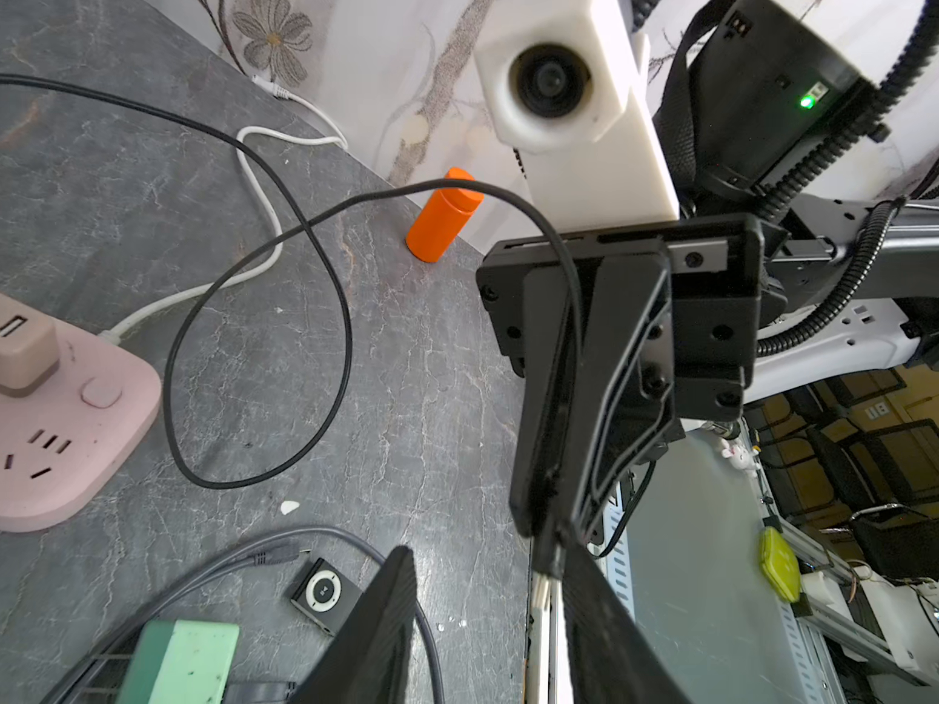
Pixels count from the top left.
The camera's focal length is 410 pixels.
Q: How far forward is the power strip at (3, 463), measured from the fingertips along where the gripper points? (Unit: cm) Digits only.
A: 9.3
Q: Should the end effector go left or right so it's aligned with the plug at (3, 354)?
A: left
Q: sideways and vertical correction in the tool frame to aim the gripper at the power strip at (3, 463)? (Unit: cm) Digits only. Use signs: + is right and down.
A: (-24.1, 5.7)
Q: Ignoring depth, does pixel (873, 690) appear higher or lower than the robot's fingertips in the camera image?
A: lower
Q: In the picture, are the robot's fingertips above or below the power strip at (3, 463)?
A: below
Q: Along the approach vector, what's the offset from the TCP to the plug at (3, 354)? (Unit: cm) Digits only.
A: 10.6
